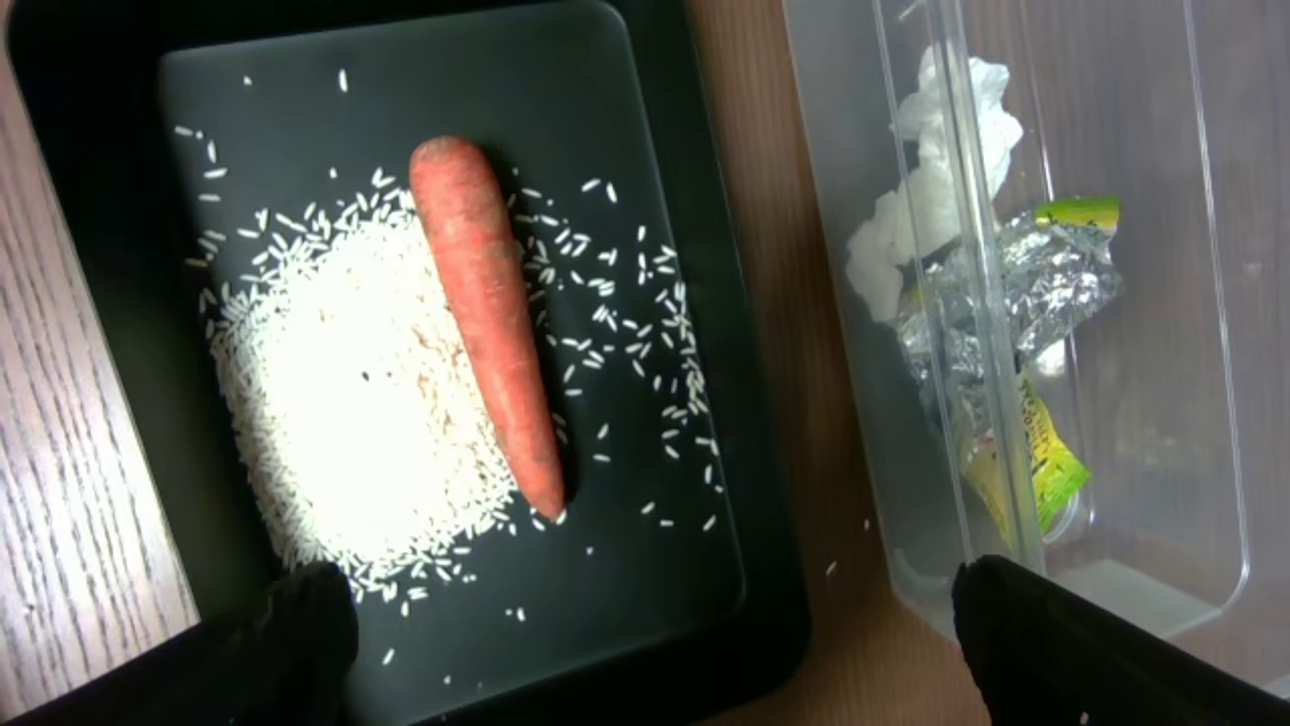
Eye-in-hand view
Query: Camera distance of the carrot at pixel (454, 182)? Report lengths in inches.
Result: Around 8.5 in.
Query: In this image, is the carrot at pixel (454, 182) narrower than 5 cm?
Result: Yes.
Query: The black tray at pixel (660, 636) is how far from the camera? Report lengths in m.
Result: 0.267 m from the camera.
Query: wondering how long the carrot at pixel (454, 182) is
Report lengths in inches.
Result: Best guess, 5.4 in.
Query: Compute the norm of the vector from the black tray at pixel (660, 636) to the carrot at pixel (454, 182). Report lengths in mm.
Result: 191 mm
